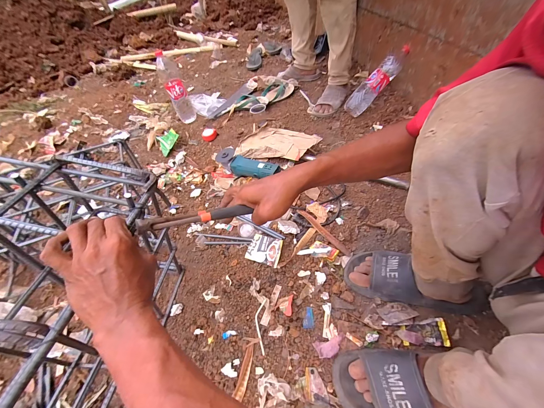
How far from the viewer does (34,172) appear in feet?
3.29

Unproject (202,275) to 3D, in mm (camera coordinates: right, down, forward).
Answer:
(-189, 194, 630)

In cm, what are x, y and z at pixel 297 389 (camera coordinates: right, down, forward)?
(4.8, 35.6, 44.6)

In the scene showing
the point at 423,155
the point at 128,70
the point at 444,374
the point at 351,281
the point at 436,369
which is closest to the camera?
the point at 423,155

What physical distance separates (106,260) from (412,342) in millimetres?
559

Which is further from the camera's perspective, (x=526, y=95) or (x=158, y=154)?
(x=158, y=154)

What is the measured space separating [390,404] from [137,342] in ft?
1.37

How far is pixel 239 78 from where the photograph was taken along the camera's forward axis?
141.8 centimetres

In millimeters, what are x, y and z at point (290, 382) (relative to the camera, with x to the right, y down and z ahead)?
(36, 353, 460)

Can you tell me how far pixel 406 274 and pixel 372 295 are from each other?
0.09m

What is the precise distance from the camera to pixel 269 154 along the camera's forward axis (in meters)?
0.87

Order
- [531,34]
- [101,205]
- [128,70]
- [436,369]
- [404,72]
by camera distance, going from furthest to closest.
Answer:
[128,70], [404,72], [101,205], [436,369], [531,34]

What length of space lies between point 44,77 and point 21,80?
0.16 meters

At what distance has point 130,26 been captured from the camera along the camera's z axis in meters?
2.03

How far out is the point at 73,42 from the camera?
5.981 feet

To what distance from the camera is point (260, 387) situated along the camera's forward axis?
456 mm

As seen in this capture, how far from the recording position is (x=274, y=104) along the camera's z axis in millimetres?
1135

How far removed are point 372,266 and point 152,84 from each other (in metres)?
1.69

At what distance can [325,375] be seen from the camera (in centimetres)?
46.4

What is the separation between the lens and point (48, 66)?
1666 millimetres

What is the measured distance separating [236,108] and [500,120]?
1108mm

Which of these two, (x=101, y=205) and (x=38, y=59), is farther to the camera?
(x=38, y=59)

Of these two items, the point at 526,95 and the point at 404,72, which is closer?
the point at 526,95
